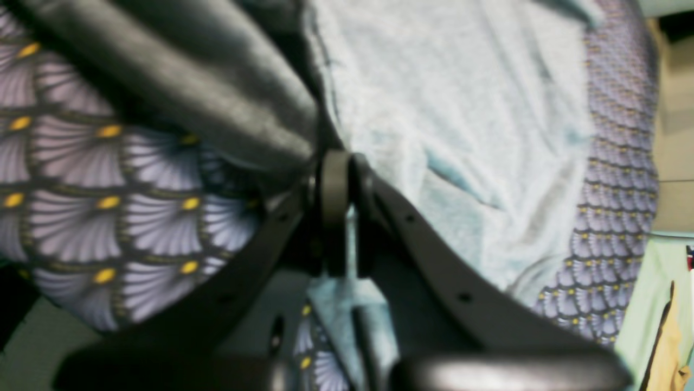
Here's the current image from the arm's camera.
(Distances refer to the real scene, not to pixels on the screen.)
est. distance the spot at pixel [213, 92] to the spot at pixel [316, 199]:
6.2 cm
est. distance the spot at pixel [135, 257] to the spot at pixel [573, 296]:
38.1 cm
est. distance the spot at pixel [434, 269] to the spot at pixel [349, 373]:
13.2 cm
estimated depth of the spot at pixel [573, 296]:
30.8 cm
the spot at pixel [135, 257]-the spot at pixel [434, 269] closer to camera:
the spot at pixel [434, 269]
